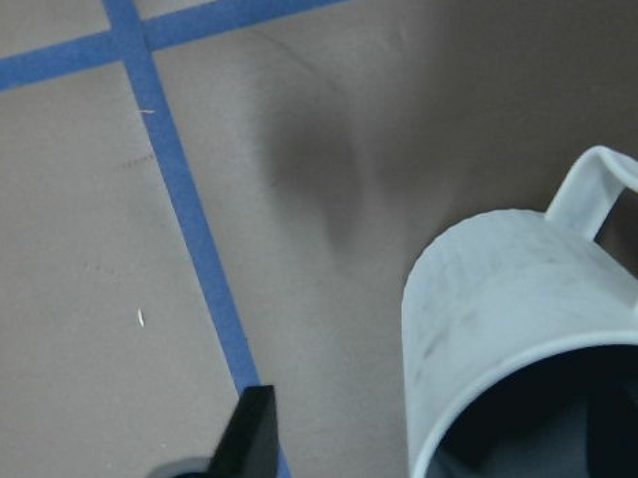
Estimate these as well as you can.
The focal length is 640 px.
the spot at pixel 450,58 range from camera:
20 centimeters
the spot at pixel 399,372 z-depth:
25 centimeters
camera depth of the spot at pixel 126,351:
25 centimeters
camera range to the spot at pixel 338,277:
23 centimeters
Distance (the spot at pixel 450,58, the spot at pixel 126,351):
16 centimeters
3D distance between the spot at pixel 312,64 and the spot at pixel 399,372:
12 centimeters
